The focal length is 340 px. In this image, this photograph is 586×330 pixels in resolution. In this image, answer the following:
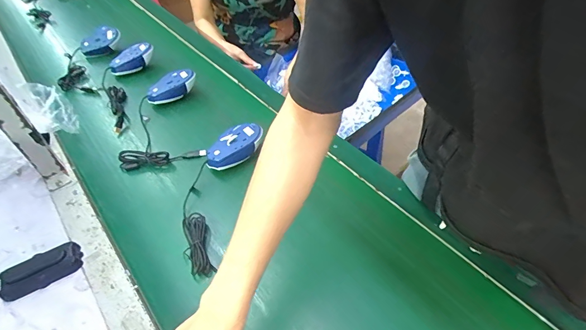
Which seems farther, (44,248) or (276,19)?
(276,19)

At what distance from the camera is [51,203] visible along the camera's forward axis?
0.597 meters

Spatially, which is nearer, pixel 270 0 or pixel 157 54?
pixel 157 54

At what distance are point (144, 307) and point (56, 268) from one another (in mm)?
149

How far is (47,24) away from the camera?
3.419 feet

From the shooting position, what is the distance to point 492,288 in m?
0.501

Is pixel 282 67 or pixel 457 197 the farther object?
pixel 282 67

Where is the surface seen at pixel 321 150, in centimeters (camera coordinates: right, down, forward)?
(3.2, -1.7, 39.0)

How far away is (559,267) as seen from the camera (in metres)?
0.344

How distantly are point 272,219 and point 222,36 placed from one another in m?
1.061

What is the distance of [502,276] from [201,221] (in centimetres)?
47.0

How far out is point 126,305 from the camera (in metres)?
0.482

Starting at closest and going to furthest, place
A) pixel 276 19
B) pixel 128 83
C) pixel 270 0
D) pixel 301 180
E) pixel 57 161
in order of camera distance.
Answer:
pixel 301 180
pixel 57 161
pixel 128 83
pixel 270 0
pixel 276 19

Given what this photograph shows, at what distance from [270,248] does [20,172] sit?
0.566 metres

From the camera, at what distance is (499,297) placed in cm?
49.2

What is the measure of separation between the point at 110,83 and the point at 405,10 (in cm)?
79.1

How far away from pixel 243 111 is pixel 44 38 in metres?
0.677

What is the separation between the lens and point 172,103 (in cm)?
77.6

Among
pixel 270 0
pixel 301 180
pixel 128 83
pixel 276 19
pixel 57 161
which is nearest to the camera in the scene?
pixel 301 180

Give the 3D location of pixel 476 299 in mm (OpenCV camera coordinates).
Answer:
(272, 199, 502)

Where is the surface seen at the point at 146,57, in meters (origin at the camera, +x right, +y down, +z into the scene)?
(-0.370, -0.271, 0.857)

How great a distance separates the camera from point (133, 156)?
647mm

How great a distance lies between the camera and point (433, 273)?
538 millimetres
